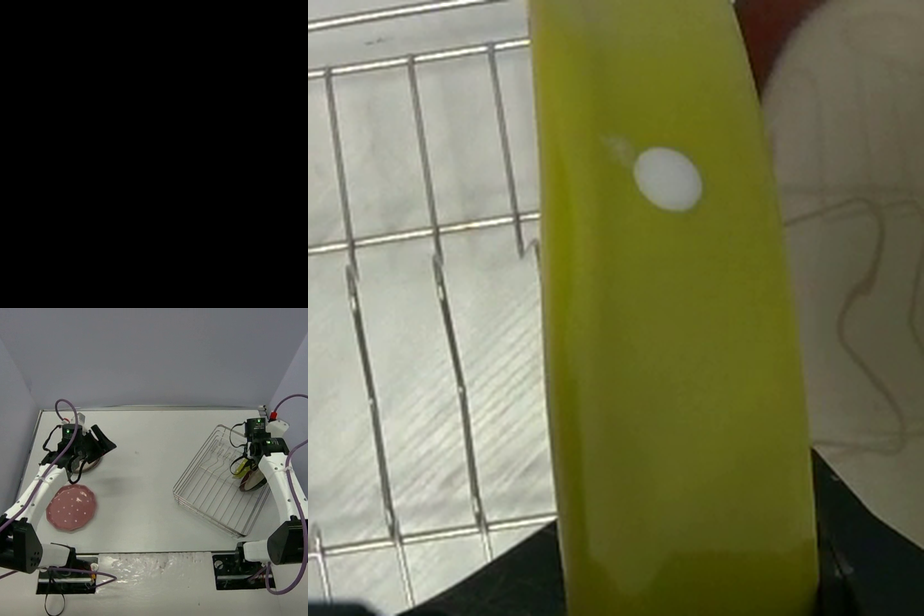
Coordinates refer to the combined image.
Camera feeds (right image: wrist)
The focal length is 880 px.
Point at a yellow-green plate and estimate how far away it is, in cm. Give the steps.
Position in the image: (664, 321)
Edges: (545, 360), (797, 338)
Size in the image = √((797 - 545)² + (360 - 338)²) = 253 px
Real size ≈ 2.5 cm
Distance from the camera = focal length × real size / size in the image = 880 × 2.5 / 253 = 8.7 cm
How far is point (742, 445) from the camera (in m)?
0.084
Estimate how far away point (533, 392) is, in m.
0.337
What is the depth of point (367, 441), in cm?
33.8
